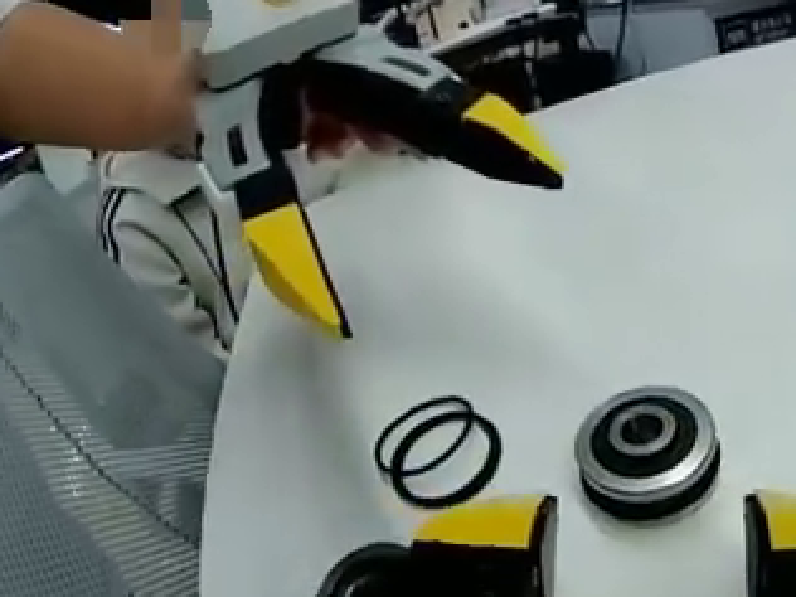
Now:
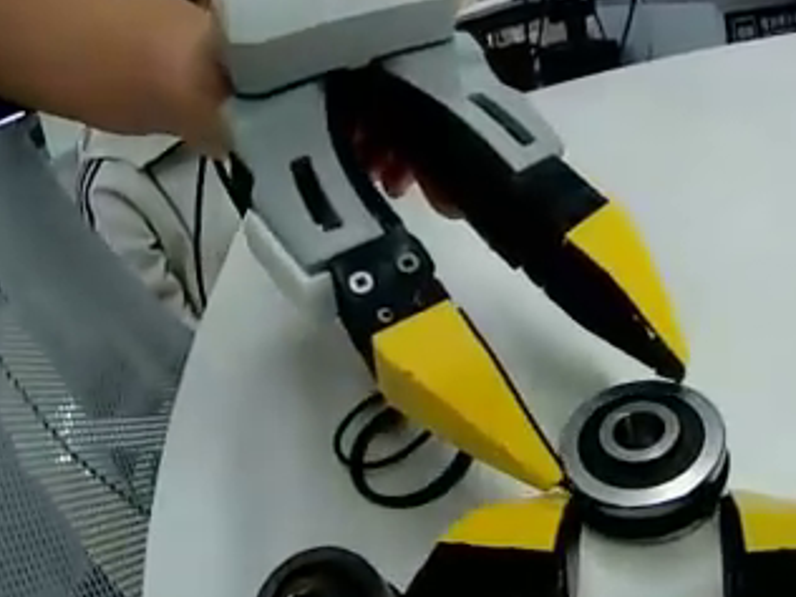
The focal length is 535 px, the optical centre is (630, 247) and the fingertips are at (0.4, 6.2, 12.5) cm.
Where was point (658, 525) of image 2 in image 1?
[660, 508]
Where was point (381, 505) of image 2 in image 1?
[422, 506]
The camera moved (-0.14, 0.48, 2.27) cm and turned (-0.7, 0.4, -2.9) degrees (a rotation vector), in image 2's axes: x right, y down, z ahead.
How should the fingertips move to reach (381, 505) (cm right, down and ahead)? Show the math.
Match in image 1: (422, 506)
Lens distortion: too large to triangulate
Depth by eye ~ 13.3 cm
Right of the camera ~ -7.4 cm
Down from the camera ~ 7.7 cm
Offset = (right, down, depth) - fingertips = (-7.4, 7.7, 13.3) - (0.4, 6.2, 12.5) = (-7.8, 1.5, 0.8) cm
Between the fingers? no
